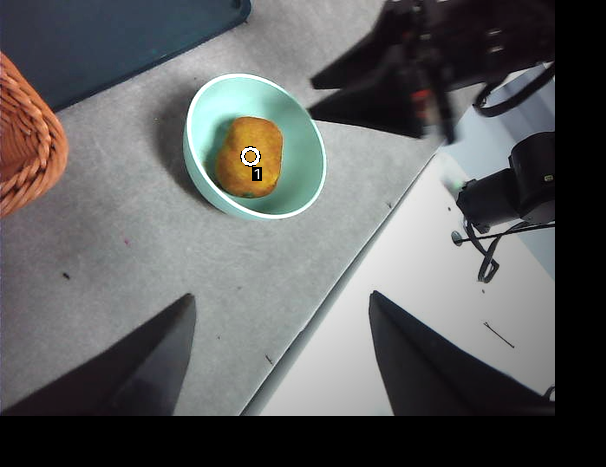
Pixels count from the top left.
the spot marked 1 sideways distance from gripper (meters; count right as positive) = -0.027
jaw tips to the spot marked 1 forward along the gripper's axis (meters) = 0.197
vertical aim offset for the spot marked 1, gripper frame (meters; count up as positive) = 0.002
